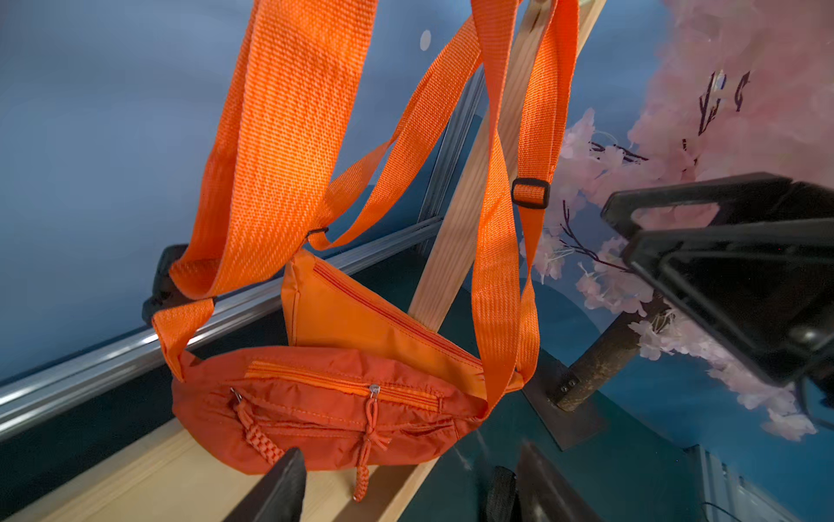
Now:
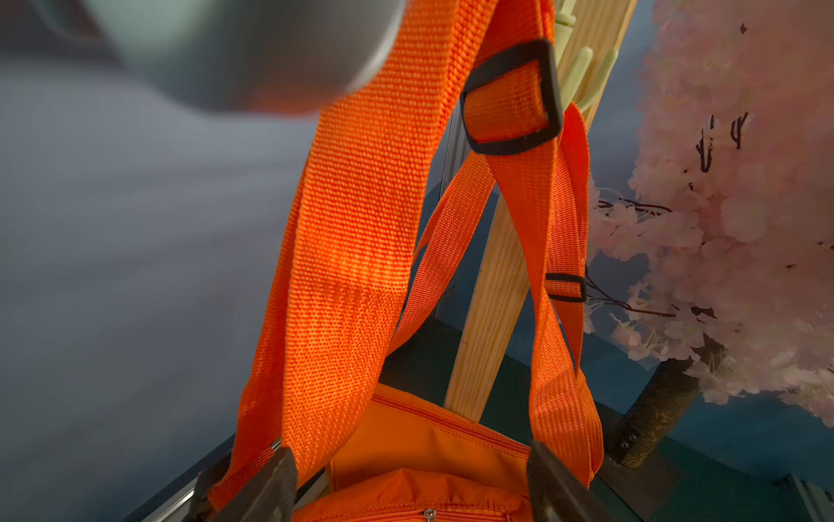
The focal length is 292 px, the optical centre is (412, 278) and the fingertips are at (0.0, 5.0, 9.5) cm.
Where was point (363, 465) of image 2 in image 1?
[323, 343]
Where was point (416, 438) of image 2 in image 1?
[377, 334]
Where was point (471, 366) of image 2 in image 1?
[437, 275]
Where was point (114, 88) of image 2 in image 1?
out of view
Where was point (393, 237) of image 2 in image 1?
[354, 10]
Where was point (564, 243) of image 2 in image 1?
[538, 144]
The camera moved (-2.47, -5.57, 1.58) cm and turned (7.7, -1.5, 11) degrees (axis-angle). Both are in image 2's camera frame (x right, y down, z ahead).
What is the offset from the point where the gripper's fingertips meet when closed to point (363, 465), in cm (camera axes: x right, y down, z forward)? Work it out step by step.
Match in image 1: (323, 343)
Lens distortion: small, but non-square pixels can throw off triangulation
Estimated depth ~ 30.7 cm
Right of the camera ~ -5.1 cm
Down from the camera ~ 18.3 cm
Offset = (right, down, depth) - fingertips = (-5.1, 18.3, 30.7) - (0.0, 5.0, 9.5) = (-5.1, 13.3, 21.2) cm
Would the fingertips close on that exact spot? no
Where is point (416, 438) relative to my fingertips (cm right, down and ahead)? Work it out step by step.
Match in image 1: (377, 334)
Lens distortion: small, but non-square pixels can throw off triangulation
Estimated depth ~ 33.3 cm
Right of the camera ~ 0.5 cm
Down from the camera ~ 17.0 cm
Offset = (right, down, depth) - fingertips = (0.5, 17.0, 33.3) - (0.0, 5.0, 9.5) = (0.5, 12.0, 23.8) cm
Would the fingertips close on that exact spot? no
